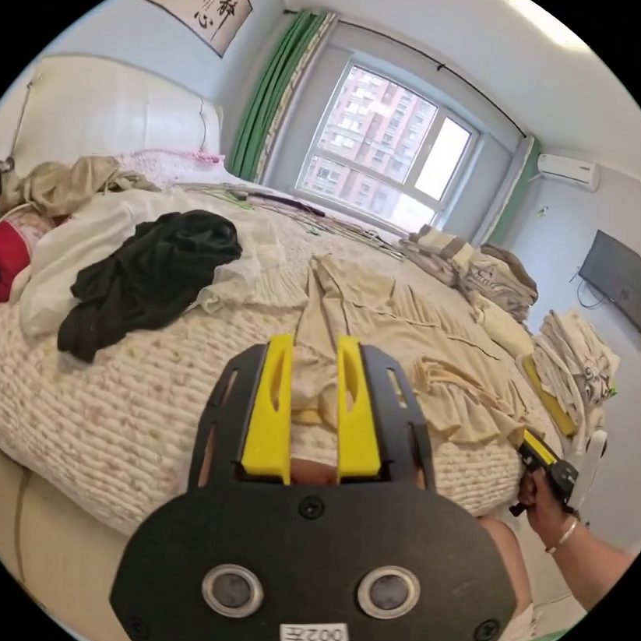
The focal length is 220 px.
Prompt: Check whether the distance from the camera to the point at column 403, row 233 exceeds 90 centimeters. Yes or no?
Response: yes

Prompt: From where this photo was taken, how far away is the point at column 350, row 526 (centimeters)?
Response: approximately 4 centimeters

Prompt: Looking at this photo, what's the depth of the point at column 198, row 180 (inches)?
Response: approximately 35 inches

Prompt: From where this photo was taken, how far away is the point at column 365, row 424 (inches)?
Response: approximately 3 inches

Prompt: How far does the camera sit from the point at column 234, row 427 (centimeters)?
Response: approximately 7 centimeters

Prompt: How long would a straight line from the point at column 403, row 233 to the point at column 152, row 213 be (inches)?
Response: approximately 99 inches

